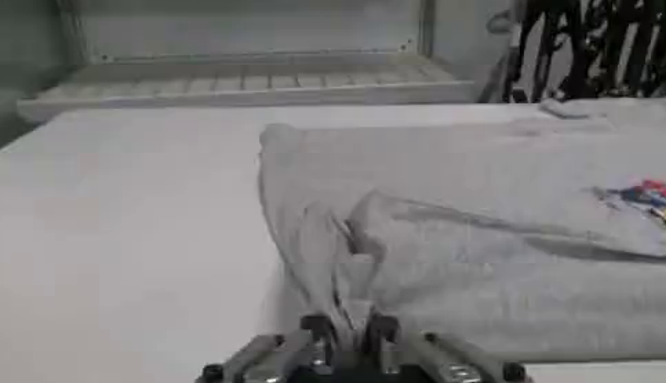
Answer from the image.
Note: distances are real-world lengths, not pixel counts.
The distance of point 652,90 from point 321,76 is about 0.965 m.
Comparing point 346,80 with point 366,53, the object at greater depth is point 366,53.
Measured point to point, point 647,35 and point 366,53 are 0.690 m apart.
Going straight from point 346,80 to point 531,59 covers 0.472 m.
